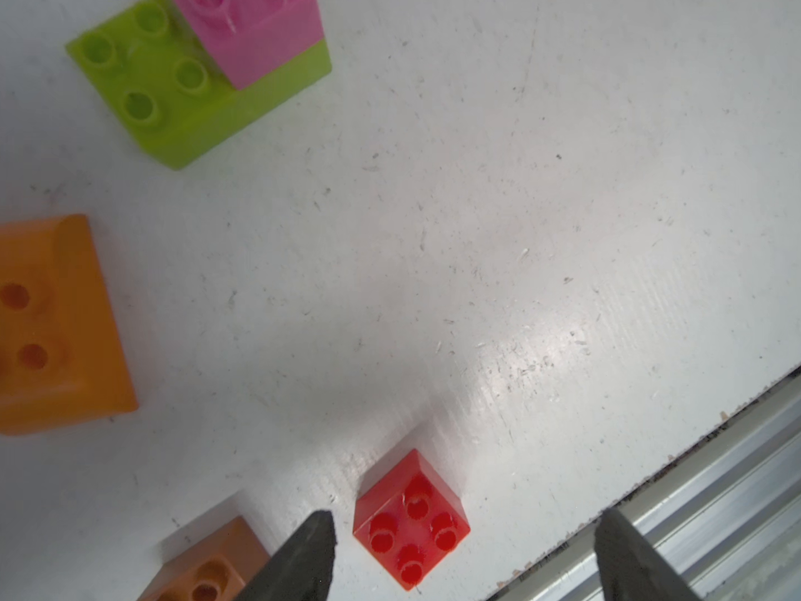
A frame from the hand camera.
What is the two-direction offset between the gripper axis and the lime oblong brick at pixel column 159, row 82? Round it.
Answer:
left: 3 inches and up: 4 inches
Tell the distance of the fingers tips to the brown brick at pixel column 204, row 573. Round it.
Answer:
3 inches
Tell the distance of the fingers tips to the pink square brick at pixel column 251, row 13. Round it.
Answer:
5 inches
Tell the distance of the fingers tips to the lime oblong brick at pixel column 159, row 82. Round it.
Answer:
6 inches
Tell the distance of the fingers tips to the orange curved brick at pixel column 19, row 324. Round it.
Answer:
5 inches
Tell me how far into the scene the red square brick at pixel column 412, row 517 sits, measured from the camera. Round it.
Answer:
5 inches
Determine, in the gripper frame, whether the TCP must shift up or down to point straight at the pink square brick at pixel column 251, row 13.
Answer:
up
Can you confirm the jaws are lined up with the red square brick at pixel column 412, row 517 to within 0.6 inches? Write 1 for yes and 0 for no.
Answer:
0
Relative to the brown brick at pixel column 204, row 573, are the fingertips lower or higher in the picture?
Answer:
higher
